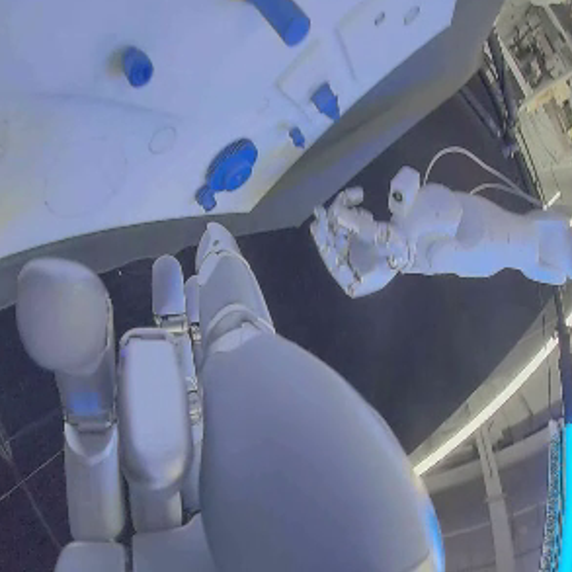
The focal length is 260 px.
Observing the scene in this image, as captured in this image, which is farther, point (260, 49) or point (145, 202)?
point (145, 202)

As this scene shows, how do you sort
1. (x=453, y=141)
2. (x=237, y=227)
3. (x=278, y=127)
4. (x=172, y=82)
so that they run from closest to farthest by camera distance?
(x=172, y=82)
(x=278, y=127)
(x=237, y=227)
(x=453, y=141)

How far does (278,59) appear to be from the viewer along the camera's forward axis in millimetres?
197

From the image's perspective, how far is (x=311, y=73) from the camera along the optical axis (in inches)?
9.16

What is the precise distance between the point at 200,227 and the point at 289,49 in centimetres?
23.5

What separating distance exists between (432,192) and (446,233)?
51 millimetres

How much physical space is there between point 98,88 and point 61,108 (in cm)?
2.3

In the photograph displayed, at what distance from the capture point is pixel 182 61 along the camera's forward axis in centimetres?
14.4

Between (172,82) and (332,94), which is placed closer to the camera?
(172,82)

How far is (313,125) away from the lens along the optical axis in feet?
1.100

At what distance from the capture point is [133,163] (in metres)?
0.186

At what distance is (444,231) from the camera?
1.112ft

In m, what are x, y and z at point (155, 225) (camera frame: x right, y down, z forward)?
(-0.147, -0.059, 0.279)

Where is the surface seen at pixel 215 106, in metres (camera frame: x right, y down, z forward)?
(-0.056, -0.122, 0.201)

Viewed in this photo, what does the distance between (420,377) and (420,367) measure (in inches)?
1.45

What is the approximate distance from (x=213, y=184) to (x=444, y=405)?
3.854 ft

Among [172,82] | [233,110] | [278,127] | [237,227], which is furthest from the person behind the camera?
[237,227]

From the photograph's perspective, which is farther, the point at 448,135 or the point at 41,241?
the point at 448,135

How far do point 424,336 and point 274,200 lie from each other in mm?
803

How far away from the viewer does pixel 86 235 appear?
20.3cm

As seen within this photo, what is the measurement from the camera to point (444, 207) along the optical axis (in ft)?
1.111

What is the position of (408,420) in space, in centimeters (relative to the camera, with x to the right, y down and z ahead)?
(56.2, 46.4, 104.8)

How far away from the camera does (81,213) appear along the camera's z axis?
0.178 meters
